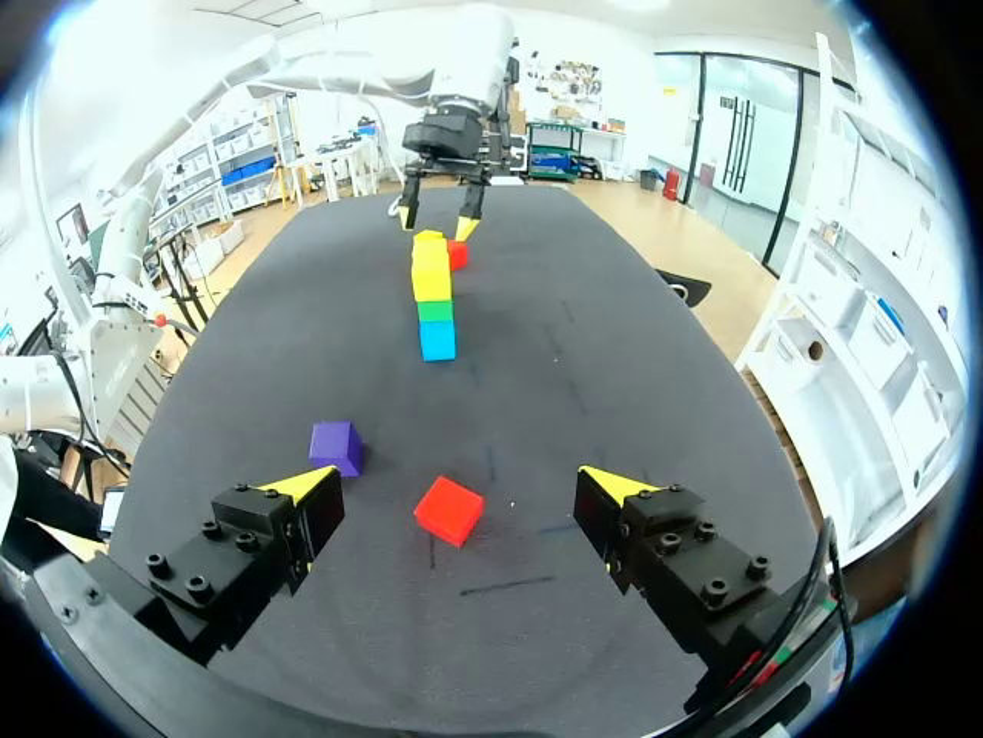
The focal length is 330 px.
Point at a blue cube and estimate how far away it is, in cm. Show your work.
Location: (438, 346)
Edge pixels: (436, 321), (439, 361)
Size in pixels = sqrt((439 - 436)**2 + (361 - 321)**2) = 40 px
Real size ~ 3.7 cm
Depth = focal length * real size / size in pixels = 330 * 3.7 / 40 = 30.5 cm
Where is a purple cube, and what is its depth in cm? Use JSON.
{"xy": [335, 445], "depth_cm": 20.2}
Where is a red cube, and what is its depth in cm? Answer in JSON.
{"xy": [449, 511], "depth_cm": 17.2}
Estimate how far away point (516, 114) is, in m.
2.969
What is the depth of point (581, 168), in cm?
363.5
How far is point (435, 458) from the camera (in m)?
0.229
